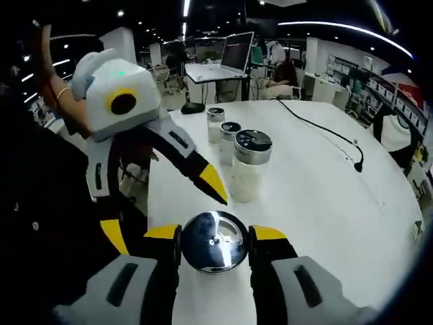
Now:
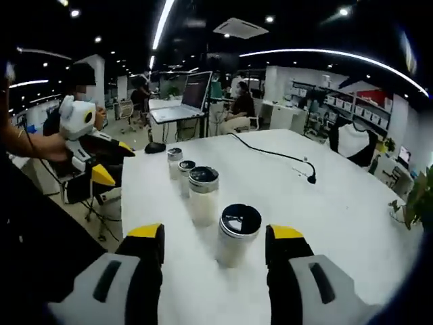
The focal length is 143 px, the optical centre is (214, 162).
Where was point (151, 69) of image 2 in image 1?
[184, 35]
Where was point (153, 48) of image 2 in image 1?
[184, 15]
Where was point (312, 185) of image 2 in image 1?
[358, 174]
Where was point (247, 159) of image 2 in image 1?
[294, 129]
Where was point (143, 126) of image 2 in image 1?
[180, 90]
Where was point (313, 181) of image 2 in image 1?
[359, 169]
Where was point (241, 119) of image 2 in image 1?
[284, 87]
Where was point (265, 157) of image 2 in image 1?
[313, 130]
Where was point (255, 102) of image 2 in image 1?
[297, 72]
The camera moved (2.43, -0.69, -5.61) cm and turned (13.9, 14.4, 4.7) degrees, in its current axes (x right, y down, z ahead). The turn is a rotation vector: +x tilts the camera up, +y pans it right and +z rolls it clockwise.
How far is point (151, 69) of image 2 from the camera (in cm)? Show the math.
In image 1: (184, 35)
Lens distortion: too large to triangulate
Depth by eye ~ 418.3 cm
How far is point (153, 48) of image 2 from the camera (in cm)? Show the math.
In image 1: (184, 15)
Lens distortion: too large to triangulate
Depth by eye ~ 338.4 cm
